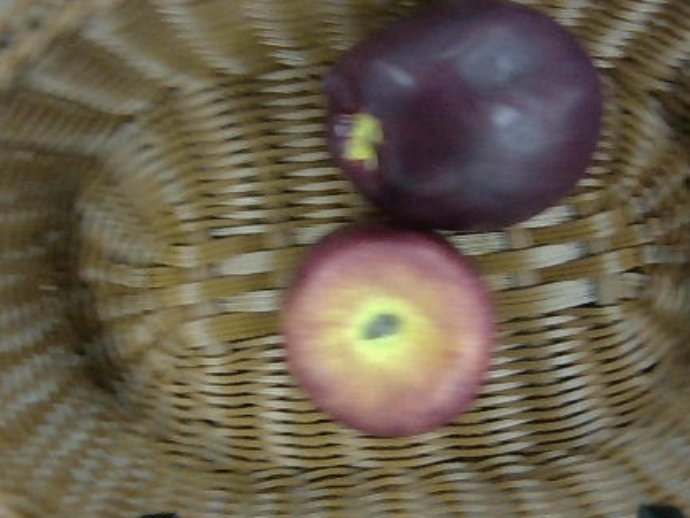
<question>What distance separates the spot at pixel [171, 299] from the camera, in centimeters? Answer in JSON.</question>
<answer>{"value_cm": 30.7}</answer>
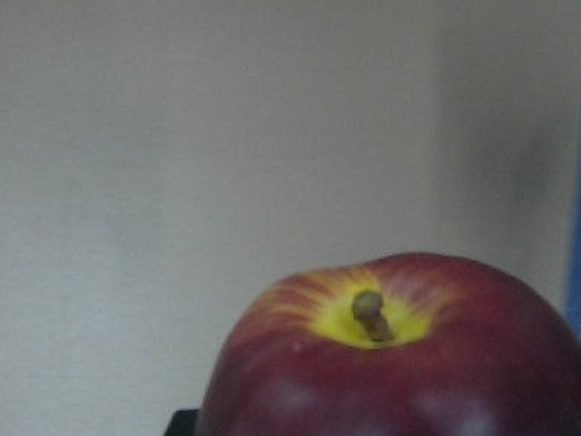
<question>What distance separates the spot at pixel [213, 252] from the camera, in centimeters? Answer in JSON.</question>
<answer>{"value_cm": 29.9}</answer>
